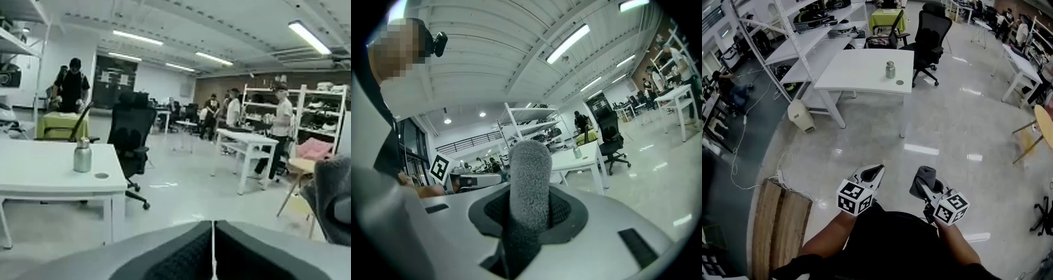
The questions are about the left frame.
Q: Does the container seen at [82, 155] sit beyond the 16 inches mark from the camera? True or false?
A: True.
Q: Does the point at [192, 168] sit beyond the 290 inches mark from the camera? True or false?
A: False.
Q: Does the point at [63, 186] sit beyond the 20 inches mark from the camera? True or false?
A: True.
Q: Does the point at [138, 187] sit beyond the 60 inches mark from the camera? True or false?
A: True.
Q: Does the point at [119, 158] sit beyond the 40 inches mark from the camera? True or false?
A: True.
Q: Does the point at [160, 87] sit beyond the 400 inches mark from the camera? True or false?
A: False.
